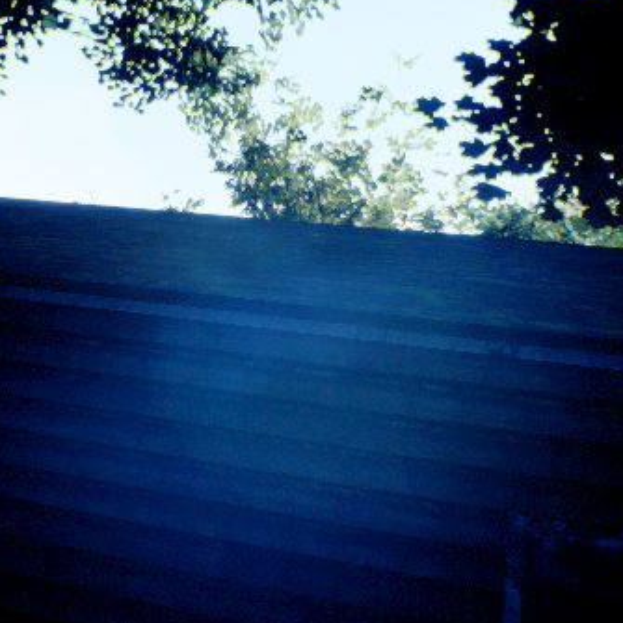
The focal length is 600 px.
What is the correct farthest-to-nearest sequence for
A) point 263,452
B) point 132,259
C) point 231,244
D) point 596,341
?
1. point 231,244
2. point 263,452
3. point 132,259
4. point 596,341

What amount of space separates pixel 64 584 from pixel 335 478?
1943 mm

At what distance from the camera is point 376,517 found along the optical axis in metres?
3.84

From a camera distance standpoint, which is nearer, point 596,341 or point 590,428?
point 596,341

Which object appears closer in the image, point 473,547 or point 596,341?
point 596,341

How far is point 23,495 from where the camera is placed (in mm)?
4017

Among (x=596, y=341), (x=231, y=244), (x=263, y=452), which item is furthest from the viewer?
(x=231, y=244)

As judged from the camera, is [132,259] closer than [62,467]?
Yes

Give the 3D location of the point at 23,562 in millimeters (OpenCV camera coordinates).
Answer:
(-1956, 1698, 3951)

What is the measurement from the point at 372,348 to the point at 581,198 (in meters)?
3.37

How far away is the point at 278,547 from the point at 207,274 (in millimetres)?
1816

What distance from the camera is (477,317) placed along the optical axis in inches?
110

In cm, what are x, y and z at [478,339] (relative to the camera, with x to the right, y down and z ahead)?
(73, 12, 274)

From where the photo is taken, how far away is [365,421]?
12.9ft

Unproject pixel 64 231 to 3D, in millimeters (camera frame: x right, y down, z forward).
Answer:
(-2217, -714, 5104)

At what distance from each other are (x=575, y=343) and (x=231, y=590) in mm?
2587

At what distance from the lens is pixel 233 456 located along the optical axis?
3958mm

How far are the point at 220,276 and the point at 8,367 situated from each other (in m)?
1.98

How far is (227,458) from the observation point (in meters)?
3.96

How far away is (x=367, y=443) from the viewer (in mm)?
3909

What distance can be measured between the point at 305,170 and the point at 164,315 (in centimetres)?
2757

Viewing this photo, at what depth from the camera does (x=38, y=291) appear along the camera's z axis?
2.94 meters

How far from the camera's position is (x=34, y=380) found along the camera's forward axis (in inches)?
163
